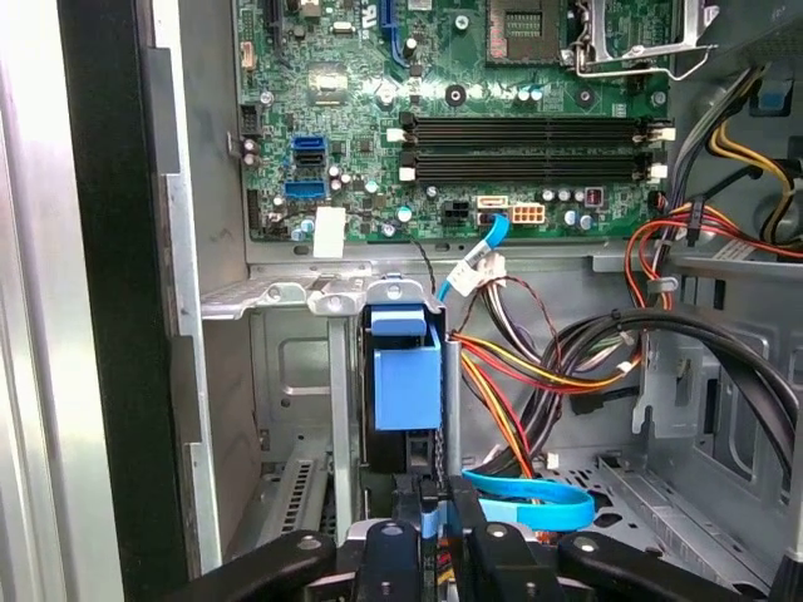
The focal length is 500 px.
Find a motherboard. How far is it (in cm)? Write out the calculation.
Pixel: (428, 118)
Opposite edges: (240, 121), (665, 121)
Size in the image = 665 - 240 = 425 px
Real size: about 23.7 cm
Distance = focal length * real size / size in the image = 500 * 23.7 / 425 = 27.9 cm
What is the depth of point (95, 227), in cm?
12.8
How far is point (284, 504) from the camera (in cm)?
25.3
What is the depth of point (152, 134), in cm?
12.9
